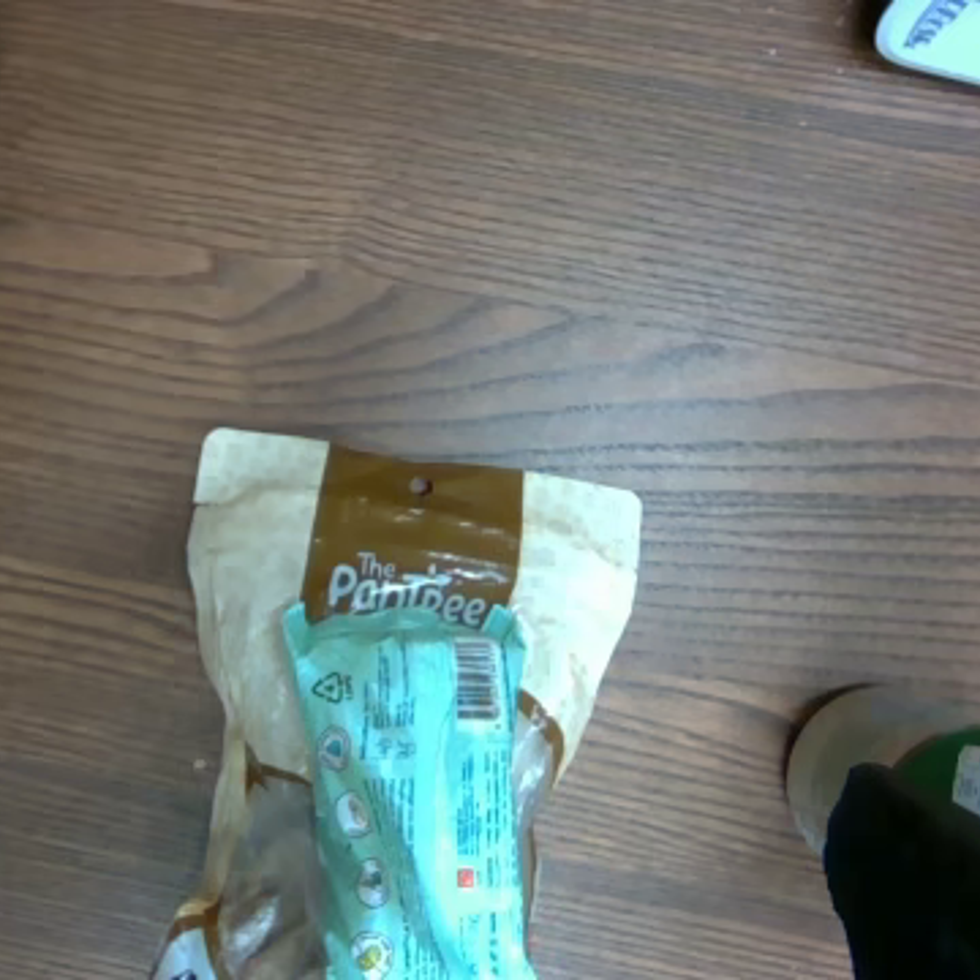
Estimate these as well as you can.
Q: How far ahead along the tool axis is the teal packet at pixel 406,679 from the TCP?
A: Looks like 14.3 centimetres.
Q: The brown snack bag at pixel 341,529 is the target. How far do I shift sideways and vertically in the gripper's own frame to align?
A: The alignment correction needed for the brown snack bag at pixel 341,529 in gripper coordinates is 1.7 centimetres left and 6.8 centimetres down.
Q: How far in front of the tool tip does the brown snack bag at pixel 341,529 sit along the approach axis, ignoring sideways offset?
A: Roughly 18.6 centimetres.
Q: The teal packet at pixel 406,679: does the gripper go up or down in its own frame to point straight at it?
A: For pointing at the teal packet at pixel 406,679, the required vertical shift in the gripper frame is down.
